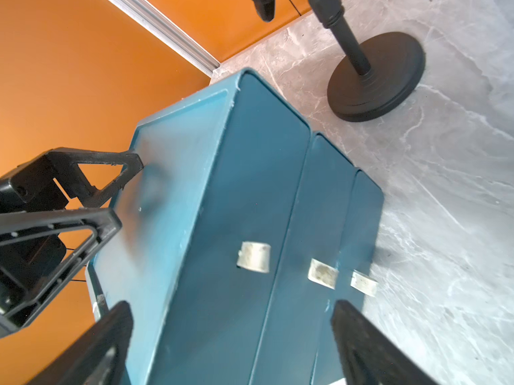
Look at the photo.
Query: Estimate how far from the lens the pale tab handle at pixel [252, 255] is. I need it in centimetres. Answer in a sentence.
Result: The camera sees the pale tab handle at pixel [252, 255] at a depth of 12.5 cm.
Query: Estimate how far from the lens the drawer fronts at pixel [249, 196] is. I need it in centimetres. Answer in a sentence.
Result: The camera sees the drawer fronts at pixel [249, 196] at a depth of 13.2 cm.
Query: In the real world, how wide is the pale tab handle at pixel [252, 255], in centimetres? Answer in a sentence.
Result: Measured across, the pale tab handle at pixel [252, 255] comes to 1.8 cm.
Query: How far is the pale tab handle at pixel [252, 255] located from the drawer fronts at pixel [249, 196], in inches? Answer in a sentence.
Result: A string stretched from the pale tab handle at pixel [252, 255] to the drawer fronts at pixel [249, 196] would measure 1.2 in.
